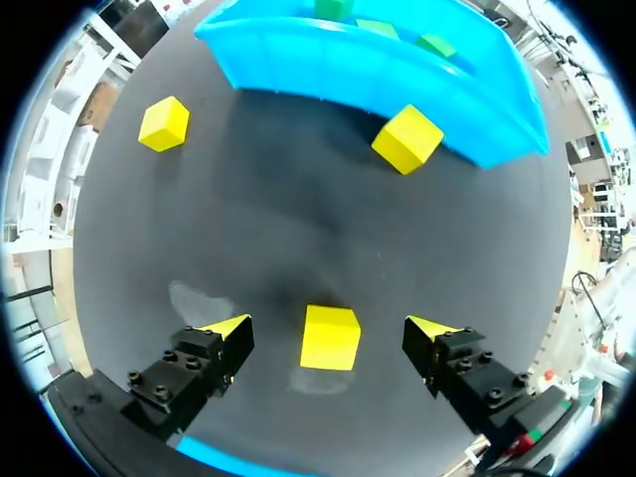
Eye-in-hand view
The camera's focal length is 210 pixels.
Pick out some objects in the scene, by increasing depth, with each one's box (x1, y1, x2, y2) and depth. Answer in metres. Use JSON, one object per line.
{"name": "yellow cube", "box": [372, 104, 443, 175], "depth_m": 0.102}
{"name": "yellow cube", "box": [300, 305, 361, 371], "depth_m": 0.104}

